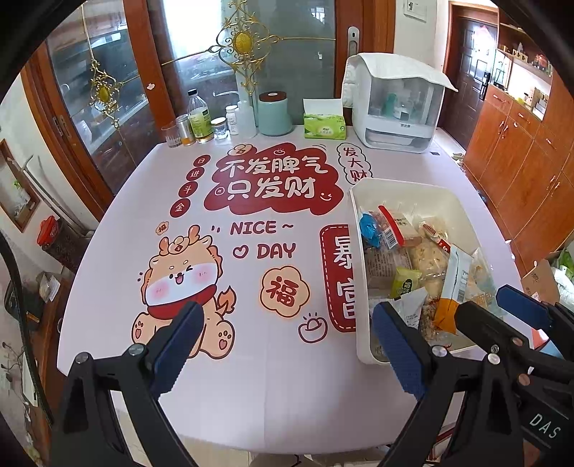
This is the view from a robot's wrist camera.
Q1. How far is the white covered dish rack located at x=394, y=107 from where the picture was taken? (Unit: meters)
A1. About 0.474 m.

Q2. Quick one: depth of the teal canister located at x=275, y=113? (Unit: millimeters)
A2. About 589 mm.

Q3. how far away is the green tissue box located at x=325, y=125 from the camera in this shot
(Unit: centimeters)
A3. About 58.9 cm.

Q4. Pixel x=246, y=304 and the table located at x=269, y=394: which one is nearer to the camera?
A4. The table located at x=269, y=394.

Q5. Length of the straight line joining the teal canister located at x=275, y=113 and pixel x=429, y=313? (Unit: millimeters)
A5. About 641 mm.

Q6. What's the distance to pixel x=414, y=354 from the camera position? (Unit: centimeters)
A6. About 6.6 cm.

